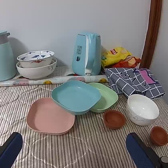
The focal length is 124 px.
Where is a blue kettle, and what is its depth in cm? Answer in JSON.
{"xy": [89, 54], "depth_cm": 46.9}
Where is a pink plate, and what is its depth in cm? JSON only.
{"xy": [49, 117], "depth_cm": 38.2}
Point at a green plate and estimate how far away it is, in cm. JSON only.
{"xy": [106, 97], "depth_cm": 47.4}
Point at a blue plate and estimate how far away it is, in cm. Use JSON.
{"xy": [75, 97], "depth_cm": 41.2}
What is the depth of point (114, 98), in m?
0.442
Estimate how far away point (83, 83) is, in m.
0.440
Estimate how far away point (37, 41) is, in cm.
58.8
